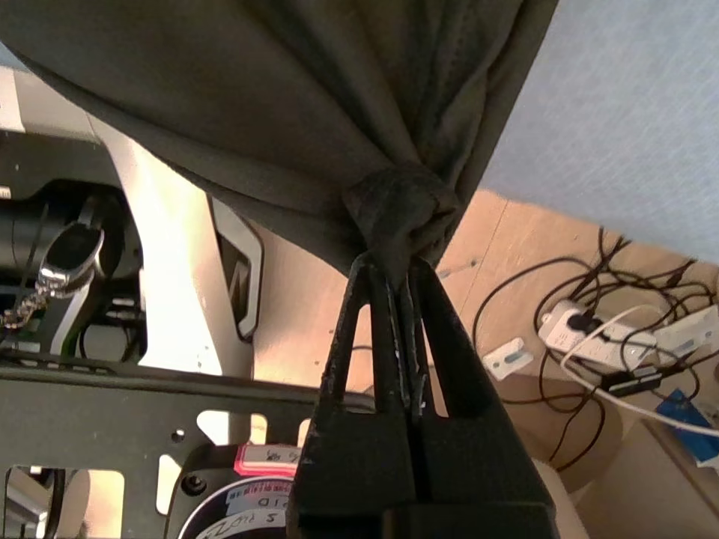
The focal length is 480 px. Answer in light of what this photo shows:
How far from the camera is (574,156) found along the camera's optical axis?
0.216 meters

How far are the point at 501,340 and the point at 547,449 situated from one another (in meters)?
0.355

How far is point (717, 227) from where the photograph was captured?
0.245 metres

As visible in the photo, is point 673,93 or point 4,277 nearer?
point 673,93

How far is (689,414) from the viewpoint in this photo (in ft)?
3.241

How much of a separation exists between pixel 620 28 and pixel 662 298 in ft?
2.629

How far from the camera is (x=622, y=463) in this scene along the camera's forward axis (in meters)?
1.089

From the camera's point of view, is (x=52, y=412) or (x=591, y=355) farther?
(x=591, y=355)

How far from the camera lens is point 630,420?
103.2 centimetres

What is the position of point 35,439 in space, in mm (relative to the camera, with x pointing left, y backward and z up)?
(160, -230, -84)

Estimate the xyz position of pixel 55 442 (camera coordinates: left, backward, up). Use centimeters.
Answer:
(15.2, -23.4, -8.6)

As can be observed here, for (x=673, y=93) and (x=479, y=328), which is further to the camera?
(x=479, y=328)

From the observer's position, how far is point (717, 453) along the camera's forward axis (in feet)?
3.139

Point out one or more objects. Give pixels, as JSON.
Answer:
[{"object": "bunched hem", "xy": [398, 209]}]

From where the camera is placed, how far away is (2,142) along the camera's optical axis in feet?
1.595

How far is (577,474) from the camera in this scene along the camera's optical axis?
1081mm

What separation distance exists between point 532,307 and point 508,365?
133mm

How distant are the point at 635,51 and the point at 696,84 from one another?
3.2cm
